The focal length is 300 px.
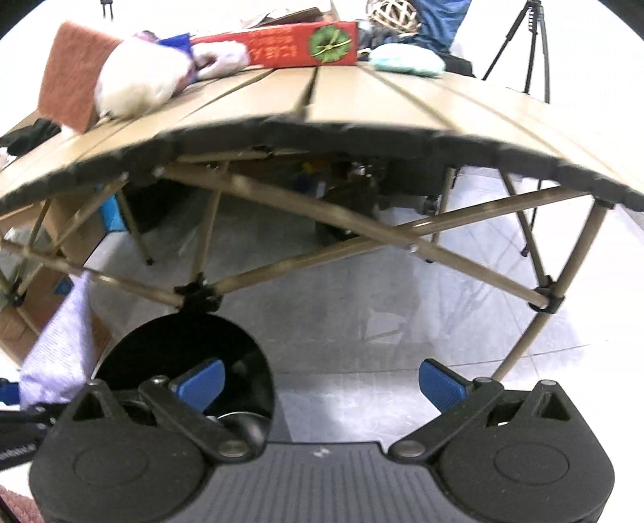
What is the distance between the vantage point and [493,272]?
0.812 ft

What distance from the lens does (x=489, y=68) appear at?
2.348 feet

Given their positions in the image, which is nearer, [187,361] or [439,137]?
[439,137]

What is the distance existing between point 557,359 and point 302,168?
1.070 m

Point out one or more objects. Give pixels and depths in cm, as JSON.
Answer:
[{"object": "red box", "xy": [298, 46], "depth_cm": 31.0}, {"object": "black bin", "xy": [185, 354], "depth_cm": 35.1}]

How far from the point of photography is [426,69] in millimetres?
259

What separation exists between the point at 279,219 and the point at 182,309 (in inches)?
27.45

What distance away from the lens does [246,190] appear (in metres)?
0.191

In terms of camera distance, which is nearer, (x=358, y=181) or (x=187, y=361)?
(x=187, y=361)

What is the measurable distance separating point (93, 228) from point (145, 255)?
1.179ft

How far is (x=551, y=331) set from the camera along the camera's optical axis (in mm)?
605

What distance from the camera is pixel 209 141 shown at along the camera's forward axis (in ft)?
0.310

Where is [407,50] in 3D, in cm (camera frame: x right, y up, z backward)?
(9.8, 27.8, -25.4)

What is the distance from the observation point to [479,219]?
216 millimetres

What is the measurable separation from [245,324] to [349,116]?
0.601 m

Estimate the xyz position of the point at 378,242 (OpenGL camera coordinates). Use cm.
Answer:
(4.5, 3.9, -23.9)

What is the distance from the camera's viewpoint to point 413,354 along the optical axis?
0.592 metres

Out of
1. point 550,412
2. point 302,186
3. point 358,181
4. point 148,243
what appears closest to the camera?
point 550,412
